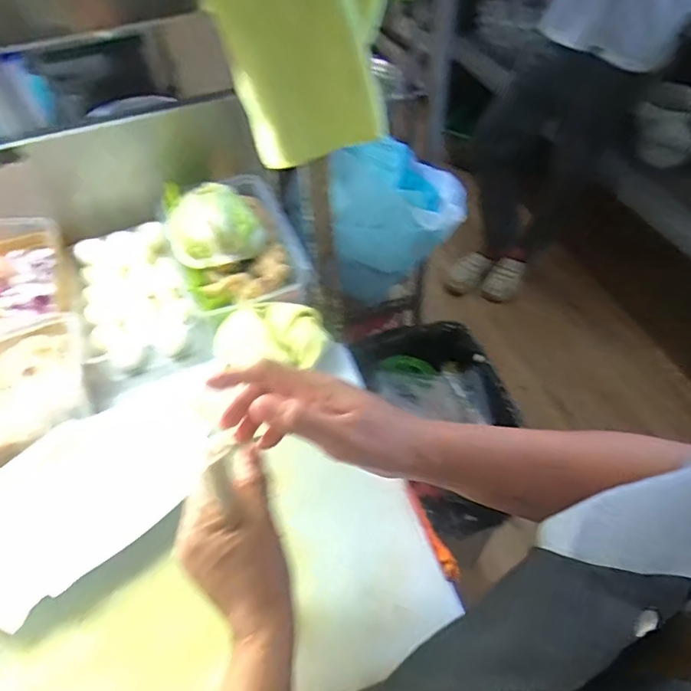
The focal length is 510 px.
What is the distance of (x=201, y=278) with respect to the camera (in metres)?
0.682

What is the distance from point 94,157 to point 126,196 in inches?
2.75

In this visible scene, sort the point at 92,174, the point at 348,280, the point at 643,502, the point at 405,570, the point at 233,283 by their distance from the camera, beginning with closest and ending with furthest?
1. the point at 643,502
2. the point at 405,570
3. the point at 233,283
4. the point at 92,174
5. the point at 348,280

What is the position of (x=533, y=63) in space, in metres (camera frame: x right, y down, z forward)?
(0.641, -0.963, 1.744)

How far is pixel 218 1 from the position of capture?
0.305 m

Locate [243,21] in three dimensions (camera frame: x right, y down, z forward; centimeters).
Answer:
(-6.1, -19.5, 30.7)

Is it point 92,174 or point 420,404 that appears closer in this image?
point 92,174

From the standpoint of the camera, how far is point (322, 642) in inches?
17.29

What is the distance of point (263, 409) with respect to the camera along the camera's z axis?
12.52 inches

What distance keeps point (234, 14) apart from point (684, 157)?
212.1cm

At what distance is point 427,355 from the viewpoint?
44.24 inches

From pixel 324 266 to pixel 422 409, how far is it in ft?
1.830

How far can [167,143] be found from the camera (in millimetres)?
765

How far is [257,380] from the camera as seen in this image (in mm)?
341

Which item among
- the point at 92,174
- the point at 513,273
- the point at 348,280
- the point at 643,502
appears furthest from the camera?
the point at 513,273

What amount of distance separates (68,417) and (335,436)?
40.3cm

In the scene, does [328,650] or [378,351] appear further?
[378,351]

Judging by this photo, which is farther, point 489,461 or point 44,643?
point 44,643

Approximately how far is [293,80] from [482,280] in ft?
5.545

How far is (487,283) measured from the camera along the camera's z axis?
193.7cm

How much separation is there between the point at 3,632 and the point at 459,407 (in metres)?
0.823

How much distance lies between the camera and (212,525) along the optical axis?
35.1 cm

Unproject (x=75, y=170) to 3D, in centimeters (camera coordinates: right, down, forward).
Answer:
(-42.4, -27.5, 80.3)
